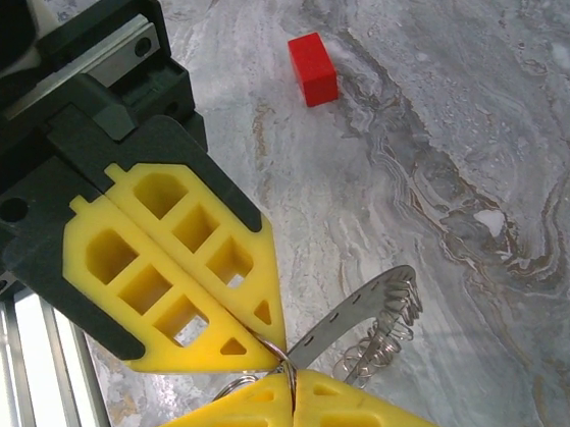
Measured from the camera, the red block at (311, 61) is 0.342 m away.
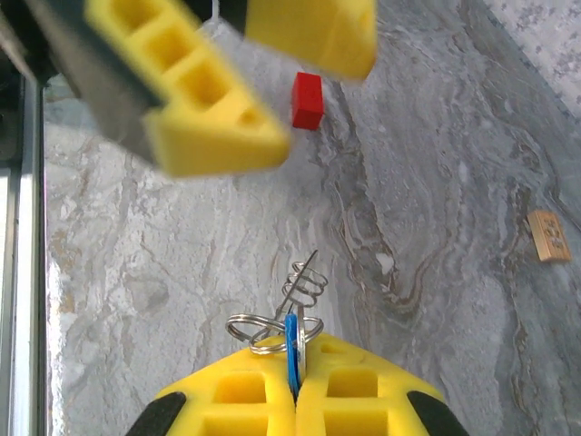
Measured from the camera, the red block at (307, 88) is 0.398 m away.
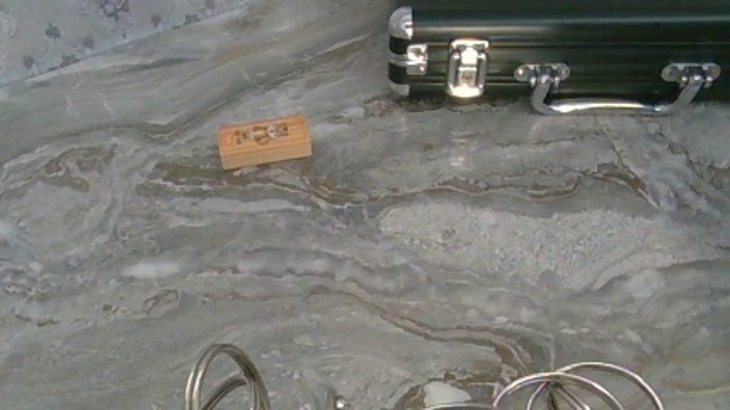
Measured from the camera, the small wooden block at (271, 140) is 0.439 m away.
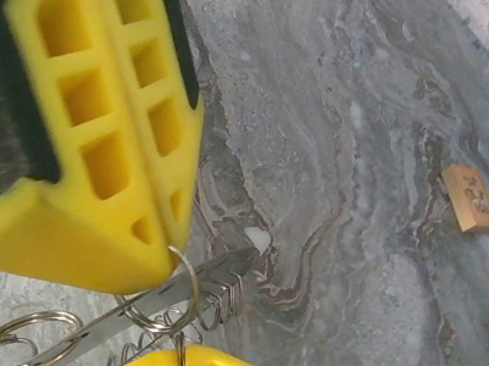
Measured from the camera, the small wooden tag at (476, 214) is 0.392 m away.
